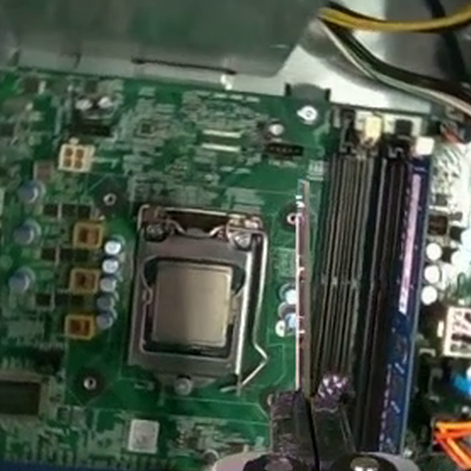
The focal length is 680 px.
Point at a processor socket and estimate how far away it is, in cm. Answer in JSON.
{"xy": [198, 257], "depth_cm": 27.1}
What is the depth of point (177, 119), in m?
0.276
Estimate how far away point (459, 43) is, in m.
0.295
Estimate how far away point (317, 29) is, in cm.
28.8
